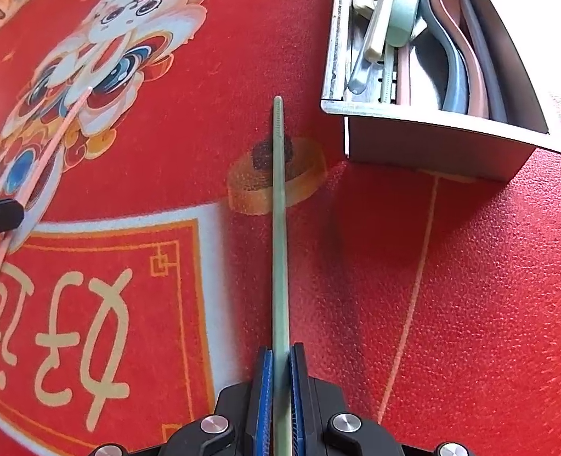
Find a green chopstick and give the pixel. Answer "null" if you can't see it.
(280, 221)

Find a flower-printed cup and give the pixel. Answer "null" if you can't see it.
null

Point to the utensil tray, then give the depth in inches. Answer "null" if you can't see it.
(439, 145), 4.9 in

